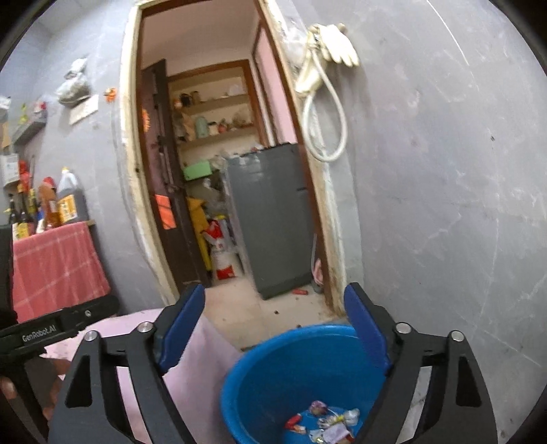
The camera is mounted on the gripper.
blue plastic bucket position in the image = (x=273, y=376)
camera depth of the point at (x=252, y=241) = 45.4 inches
